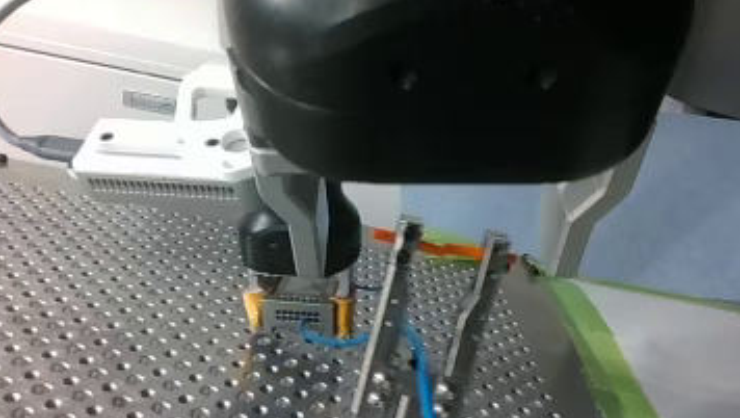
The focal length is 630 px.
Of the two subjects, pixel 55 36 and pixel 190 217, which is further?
pixel 55 36

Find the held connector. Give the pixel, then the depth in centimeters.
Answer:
(302, 312), 38.8 centimeters

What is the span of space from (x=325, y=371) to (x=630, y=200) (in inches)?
23.10

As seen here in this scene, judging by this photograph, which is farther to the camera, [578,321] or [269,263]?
[578,321]

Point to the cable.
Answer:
[423, 387]

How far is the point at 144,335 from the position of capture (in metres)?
0.390

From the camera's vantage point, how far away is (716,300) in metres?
0.685

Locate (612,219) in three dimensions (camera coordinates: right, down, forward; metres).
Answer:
(0.306, 0.013, 0.792)

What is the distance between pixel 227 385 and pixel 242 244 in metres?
0.082

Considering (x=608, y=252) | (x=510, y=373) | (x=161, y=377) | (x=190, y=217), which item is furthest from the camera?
(x=608, y=252)

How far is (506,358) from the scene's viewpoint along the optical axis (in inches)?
17.81

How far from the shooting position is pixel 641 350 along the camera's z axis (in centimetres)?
51.3

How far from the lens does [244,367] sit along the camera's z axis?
1.242 feet

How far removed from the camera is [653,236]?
77.5 centimetres

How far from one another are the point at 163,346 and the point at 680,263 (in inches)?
23.83

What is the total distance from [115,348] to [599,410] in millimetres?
307

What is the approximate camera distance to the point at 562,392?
0.424 m

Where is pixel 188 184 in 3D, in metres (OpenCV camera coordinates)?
(-0.075, -0.010, 0.263)

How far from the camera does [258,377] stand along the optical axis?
373 millimetres
